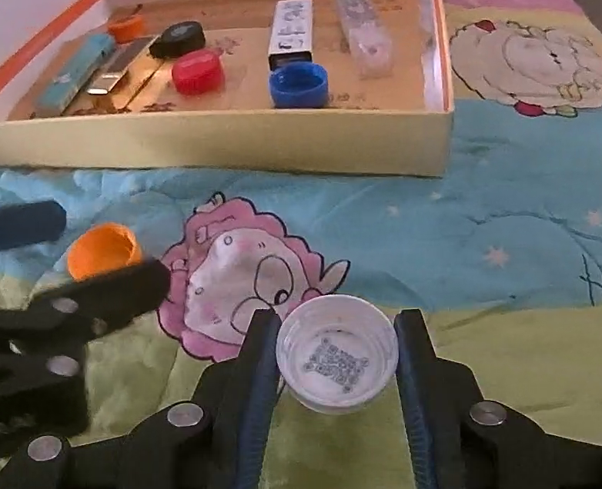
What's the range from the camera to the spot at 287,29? About 10.5 in.
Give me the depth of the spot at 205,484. About 2.6 in.
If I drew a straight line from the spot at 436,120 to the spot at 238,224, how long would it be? About 3.4 in.
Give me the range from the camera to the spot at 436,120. About 6.7 in.
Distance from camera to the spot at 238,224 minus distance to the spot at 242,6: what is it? About -5.7 in.
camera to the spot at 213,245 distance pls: About 7.1 in.
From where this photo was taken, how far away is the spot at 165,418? About 3.0 in.
